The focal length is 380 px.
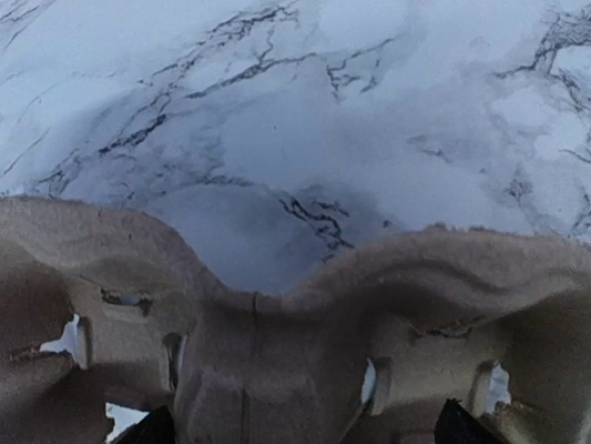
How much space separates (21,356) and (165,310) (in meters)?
0.058

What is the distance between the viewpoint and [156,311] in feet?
0.409

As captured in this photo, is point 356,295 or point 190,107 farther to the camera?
point 190,107

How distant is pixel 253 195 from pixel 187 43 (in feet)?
0.213

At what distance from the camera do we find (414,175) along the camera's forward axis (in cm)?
12.1

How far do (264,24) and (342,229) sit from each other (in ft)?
0.261

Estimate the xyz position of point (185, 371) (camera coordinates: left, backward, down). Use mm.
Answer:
(27, -85, 36)

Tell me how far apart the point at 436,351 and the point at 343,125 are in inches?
3.21

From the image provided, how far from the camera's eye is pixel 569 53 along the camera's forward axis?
11.8 cm

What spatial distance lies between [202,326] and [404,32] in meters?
0.118

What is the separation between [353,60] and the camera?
12.5 centimetres

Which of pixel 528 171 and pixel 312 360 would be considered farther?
pixel 528 171

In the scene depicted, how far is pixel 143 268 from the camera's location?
0.093 m

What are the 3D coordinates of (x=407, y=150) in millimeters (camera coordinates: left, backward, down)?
(-37, -122, -24)

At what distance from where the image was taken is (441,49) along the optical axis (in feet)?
0.401

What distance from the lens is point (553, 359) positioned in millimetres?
91

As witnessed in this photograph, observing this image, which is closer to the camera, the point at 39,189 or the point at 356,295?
the point at 356,295

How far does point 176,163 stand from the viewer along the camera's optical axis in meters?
0.129

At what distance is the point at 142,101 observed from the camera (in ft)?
0.430

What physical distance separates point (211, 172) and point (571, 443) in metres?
0.141

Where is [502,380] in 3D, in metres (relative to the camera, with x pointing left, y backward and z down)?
(-0.074, -0.115, 0.056)
